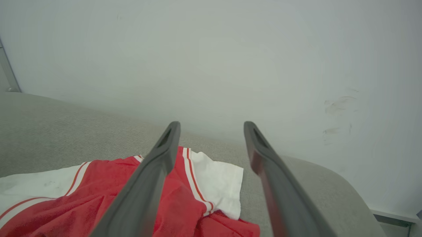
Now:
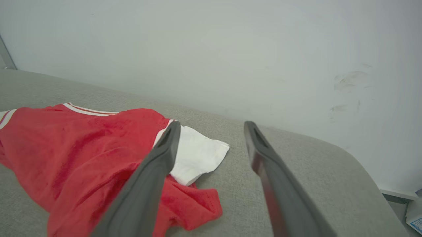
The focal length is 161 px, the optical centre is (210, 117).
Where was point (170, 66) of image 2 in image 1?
[168, 91]
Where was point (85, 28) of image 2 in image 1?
[90, 55]
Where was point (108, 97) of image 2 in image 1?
[108, 122]
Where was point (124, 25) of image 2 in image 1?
[126, 54]
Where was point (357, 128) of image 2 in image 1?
[350, 150]
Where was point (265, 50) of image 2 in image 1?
[258, 77]
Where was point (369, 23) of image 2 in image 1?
[353, 53]
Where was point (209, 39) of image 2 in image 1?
[205, 67]
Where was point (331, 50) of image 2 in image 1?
[319, 77]
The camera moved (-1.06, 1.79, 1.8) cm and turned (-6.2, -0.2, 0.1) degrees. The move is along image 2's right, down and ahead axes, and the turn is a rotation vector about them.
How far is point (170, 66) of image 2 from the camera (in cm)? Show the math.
Same point in image 1: (168, 91)
Lens distortion: small
Corrected for the turn = (168, 91) rotated by (6.2, 0.2, -0.1) degrees = (168, 73)
Parallax in y = 73 - 66 = 7 px, too small to triangulate
Estimated depth: about 55.4 cm
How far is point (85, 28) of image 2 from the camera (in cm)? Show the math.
Same point in image 1: (90, 55)
Lens distortion: small
Corrected for the turn = (90, 55) rotated by (6.2, 0.2, -0.1) degrees = (85, 34)
Parallax in y = 34 - 28 = 6 px, too small to triangulate
Estimated depth: about 54.7 cm
